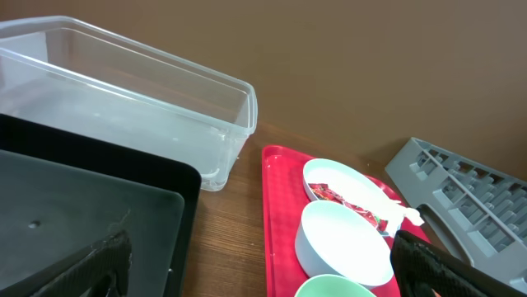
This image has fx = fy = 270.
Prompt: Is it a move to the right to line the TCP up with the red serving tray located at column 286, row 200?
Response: yes

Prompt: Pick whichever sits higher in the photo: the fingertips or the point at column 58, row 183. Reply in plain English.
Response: The point at column 58, row 183 is higher in the photo.

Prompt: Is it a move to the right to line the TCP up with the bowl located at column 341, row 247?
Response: yes

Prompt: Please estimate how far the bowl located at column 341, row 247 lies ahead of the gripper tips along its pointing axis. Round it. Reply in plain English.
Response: The forward distance from the fingertips along the gripper's pointing direction to the bowl located at column 341, row 247 is 17 centimeters.

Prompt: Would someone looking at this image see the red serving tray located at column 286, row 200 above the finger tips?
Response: Yes.

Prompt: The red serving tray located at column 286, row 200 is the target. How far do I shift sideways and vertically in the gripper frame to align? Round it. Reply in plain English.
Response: The sideways and vertical offset from the gripper's axis to the red serving tray located at column 286, row 200 is 3 centimeters right and 18 centimeters down.

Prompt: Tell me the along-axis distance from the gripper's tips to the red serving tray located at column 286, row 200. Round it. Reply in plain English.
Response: Counting only the direction the gripper points, the red serving tray located at column 286, row 200 is ahead of the jaw tips by 26 centimeters.

